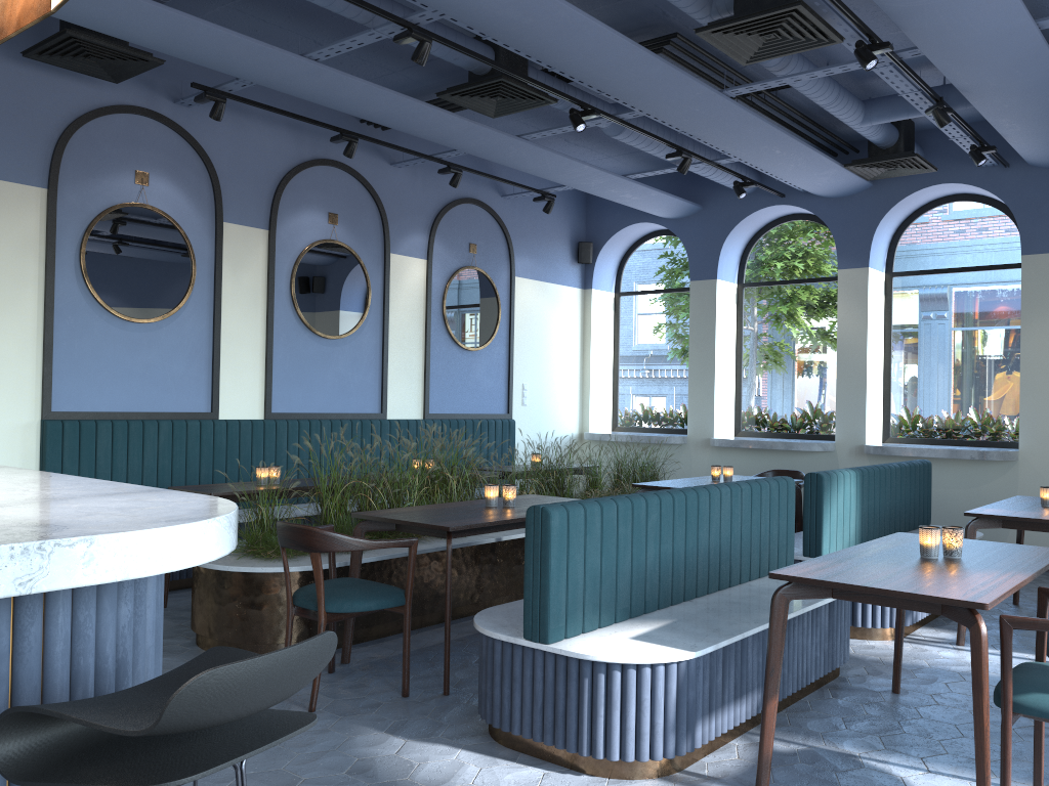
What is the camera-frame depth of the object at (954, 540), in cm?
355.8
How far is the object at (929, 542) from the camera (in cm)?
354.4
